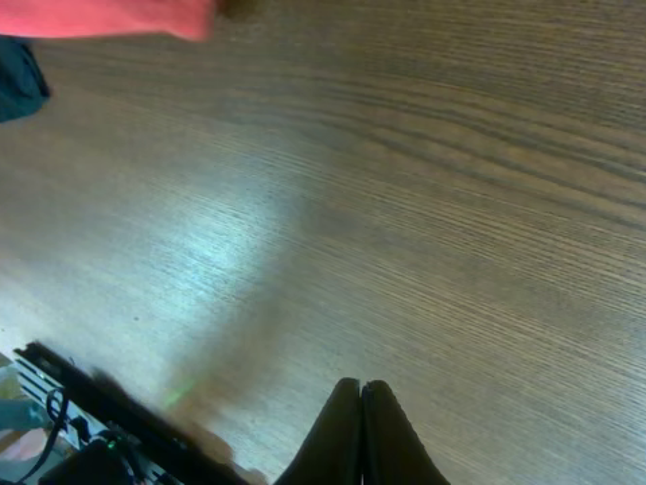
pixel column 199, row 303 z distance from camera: 35 cm.
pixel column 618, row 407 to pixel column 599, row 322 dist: 5 cm.
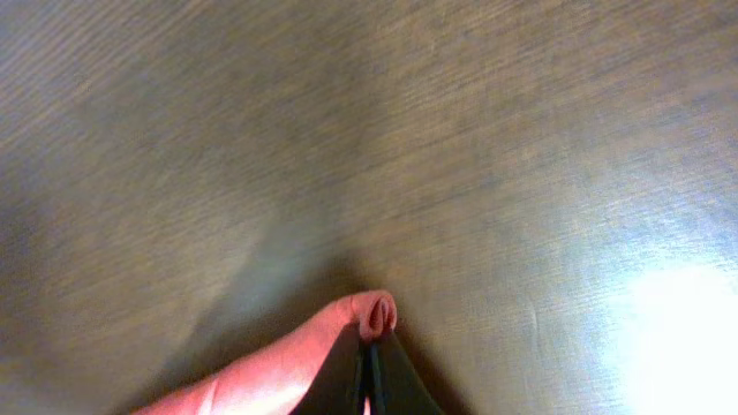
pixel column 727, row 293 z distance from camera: 11 cm.
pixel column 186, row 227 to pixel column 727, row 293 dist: 18 cm.
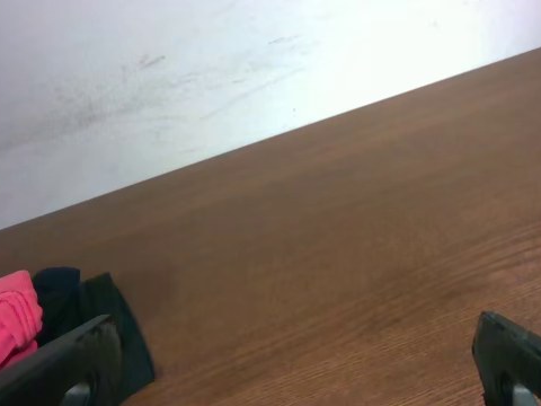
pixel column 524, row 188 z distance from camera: 35 cm.
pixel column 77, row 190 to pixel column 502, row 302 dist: 61 cm.
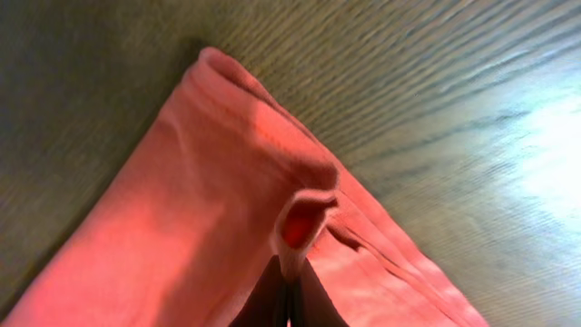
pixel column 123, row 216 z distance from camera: 14 cm.
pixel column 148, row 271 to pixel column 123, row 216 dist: 3 cm.
